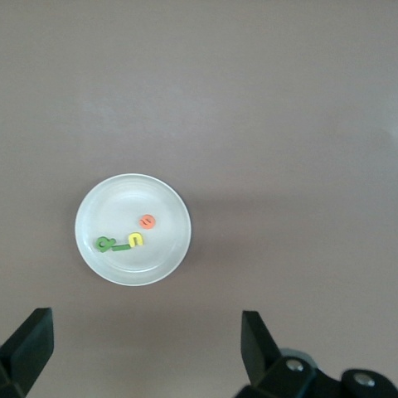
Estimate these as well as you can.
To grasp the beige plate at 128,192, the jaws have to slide left.
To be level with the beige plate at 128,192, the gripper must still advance 406 mm.
